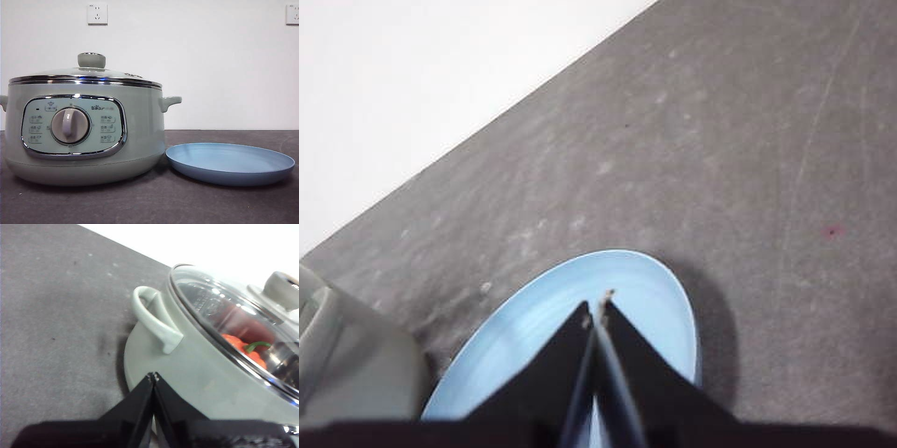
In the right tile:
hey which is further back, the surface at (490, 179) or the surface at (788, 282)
The surface at (490, 179).
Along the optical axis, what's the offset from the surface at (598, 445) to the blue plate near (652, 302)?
103 mm.
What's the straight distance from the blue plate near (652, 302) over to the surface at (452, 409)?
151 mm.
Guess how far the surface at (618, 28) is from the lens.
741 mm.
